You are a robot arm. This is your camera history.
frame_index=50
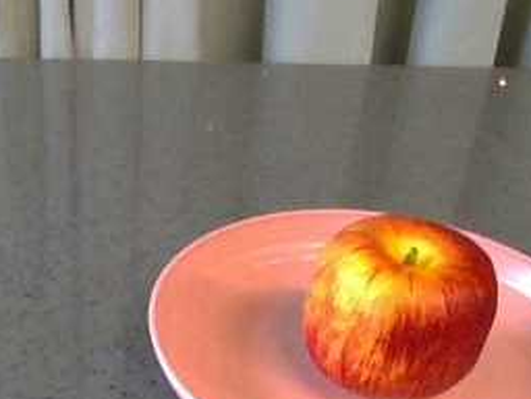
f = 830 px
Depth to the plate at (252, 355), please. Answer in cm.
35.8
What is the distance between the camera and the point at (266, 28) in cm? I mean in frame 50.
76.0
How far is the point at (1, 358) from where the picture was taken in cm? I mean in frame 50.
34.3
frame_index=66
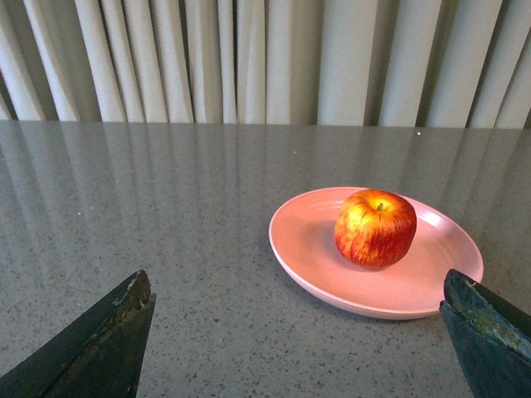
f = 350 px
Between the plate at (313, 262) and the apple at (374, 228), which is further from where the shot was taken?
plate
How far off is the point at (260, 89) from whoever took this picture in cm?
68.2
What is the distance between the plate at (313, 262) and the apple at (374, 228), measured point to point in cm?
7.4
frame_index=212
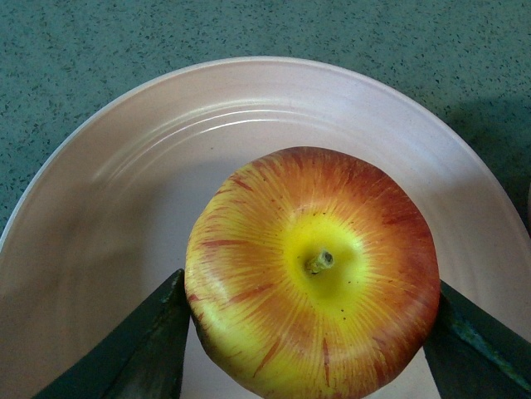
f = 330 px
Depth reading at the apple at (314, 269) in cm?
8.0
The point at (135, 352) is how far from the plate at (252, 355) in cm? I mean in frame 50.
5.1
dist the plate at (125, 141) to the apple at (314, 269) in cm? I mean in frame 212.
10.4
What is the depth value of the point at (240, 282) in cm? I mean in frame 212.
7.3
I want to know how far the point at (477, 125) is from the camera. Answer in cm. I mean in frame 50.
65.7
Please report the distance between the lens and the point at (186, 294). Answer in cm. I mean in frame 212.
8.2
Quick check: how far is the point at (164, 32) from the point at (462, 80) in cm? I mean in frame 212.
18.5
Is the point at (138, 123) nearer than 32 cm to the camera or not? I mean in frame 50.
Nope
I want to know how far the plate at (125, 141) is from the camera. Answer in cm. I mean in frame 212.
14.2
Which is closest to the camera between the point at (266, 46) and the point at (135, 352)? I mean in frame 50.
point at (135, 352)
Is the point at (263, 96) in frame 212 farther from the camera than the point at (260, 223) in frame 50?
Nope
